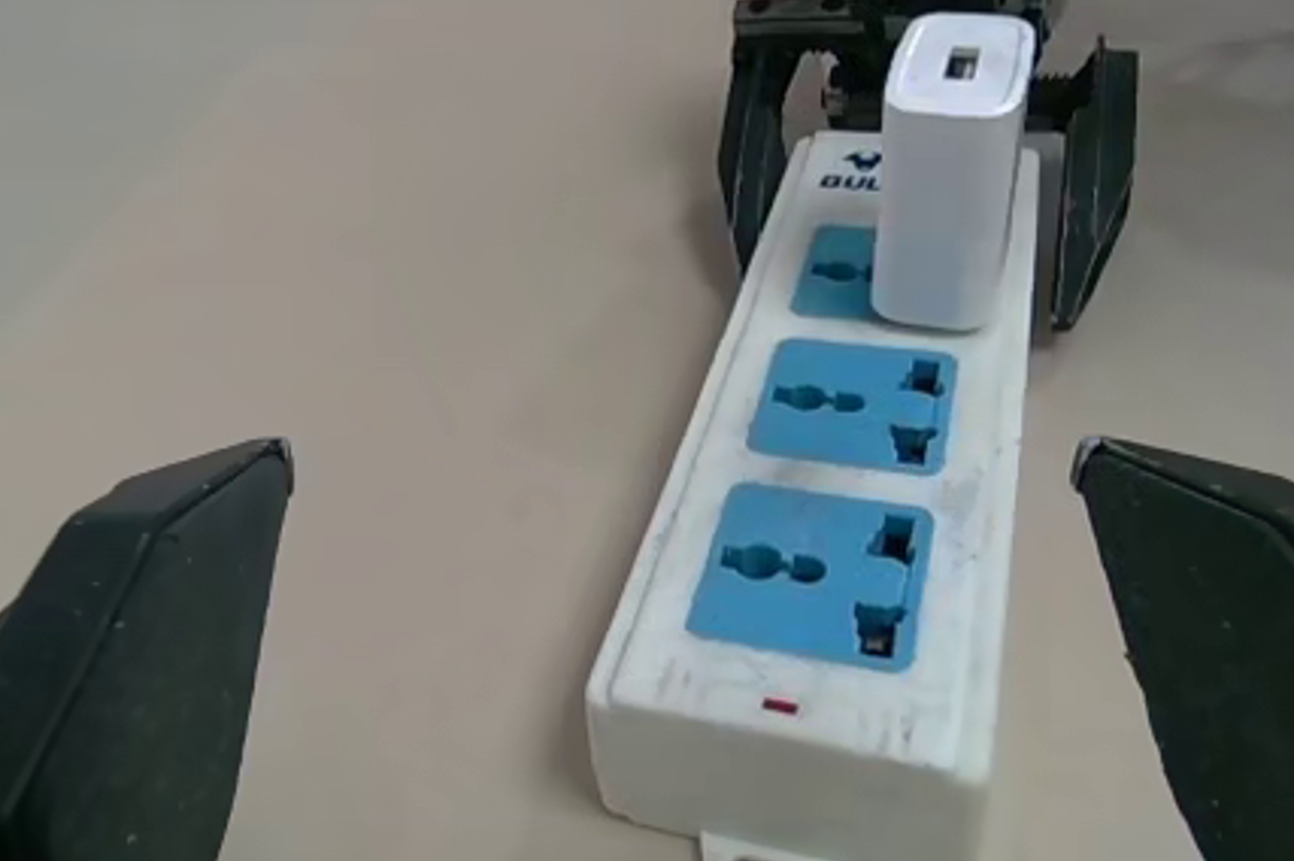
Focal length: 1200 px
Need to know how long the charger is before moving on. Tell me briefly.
Around 60 mm long.

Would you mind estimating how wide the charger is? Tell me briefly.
Roughly 23 mm.

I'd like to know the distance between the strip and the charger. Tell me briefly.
Estimated: 86 mm.

